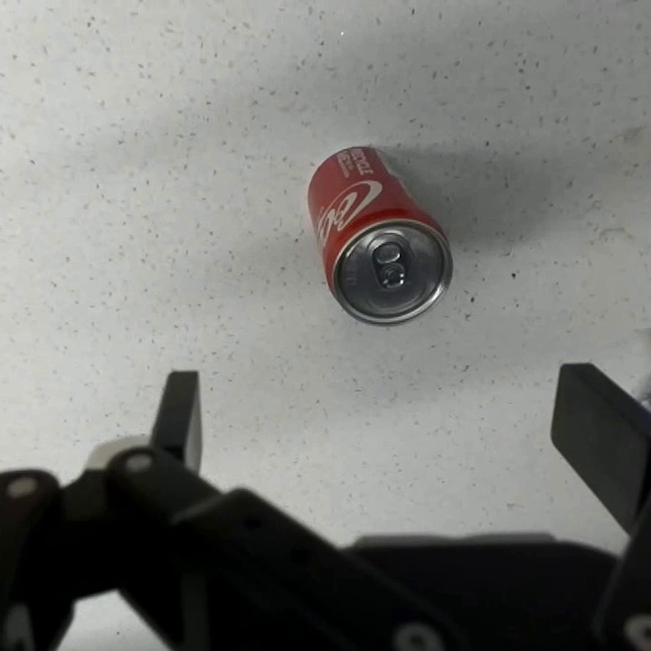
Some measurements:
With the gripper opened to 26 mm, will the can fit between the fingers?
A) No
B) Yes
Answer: A
